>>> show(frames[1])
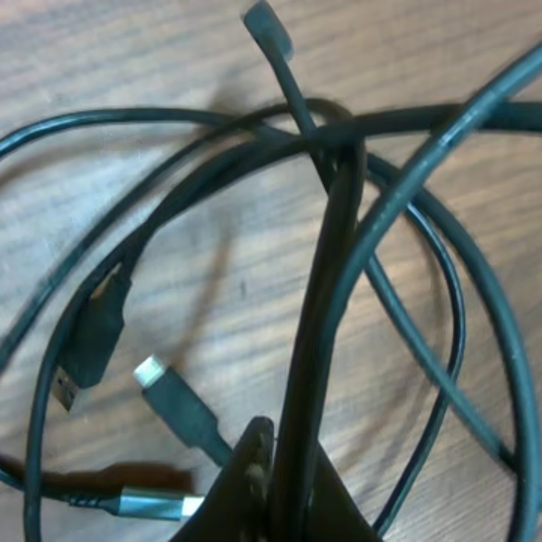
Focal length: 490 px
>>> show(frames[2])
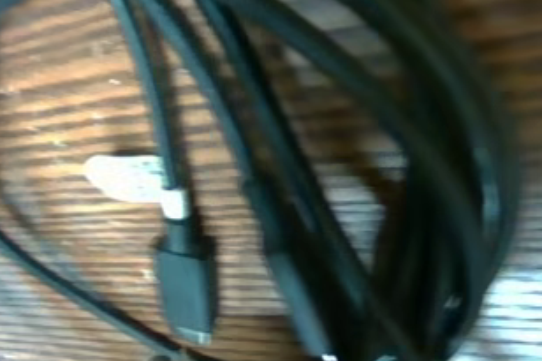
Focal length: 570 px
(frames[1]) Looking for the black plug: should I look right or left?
left

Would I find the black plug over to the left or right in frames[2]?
left

